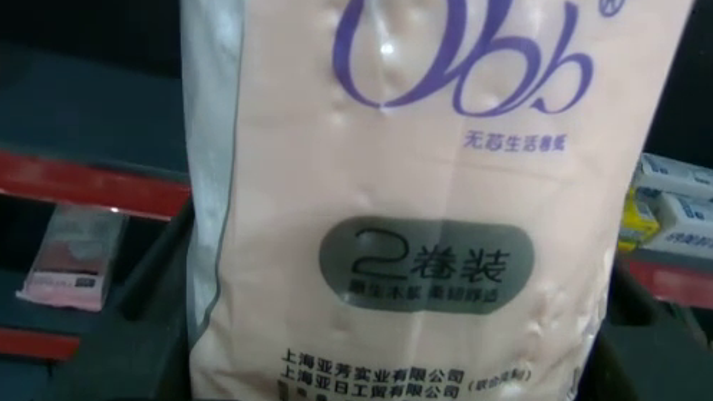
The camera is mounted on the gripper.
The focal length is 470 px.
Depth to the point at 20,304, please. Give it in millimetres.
~687 millimetres
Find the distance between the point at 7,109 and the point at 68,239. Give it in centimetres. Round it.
~38 centimetres
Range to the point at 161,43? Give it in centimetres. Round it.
~50 centimetres
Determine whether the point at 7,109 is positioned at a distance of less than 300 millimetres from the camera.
No
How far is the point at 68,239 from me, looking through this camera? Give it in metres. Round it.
~0.73 metres
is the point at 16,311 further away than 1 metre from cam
No
